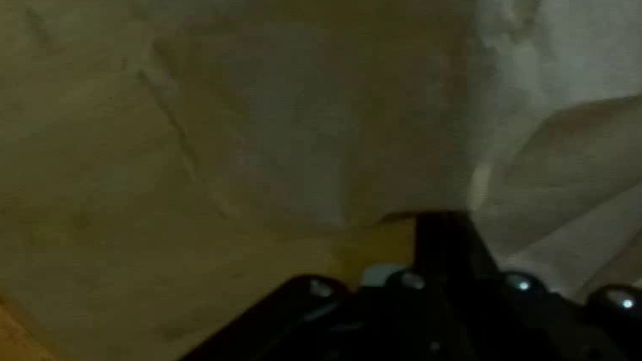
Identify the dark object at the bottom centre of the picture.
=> It looks like a black mechanical gripper with shiny screws or bolts.
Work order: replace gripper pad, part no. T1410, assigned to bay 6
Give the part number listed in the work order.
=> T1410
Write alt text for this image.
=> Black gripper against a wrinkled tan and grey surface in low light.
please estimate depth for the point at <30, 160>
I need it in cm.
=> 24.2 cm
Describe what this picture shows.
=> A dim, blurry close-up shows a dark mechanical gripper in front of a creased, brownish-grey surface that resembles paper or cloth.
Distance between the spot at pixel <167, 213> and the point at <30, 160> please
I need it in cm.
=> 5.7 cm
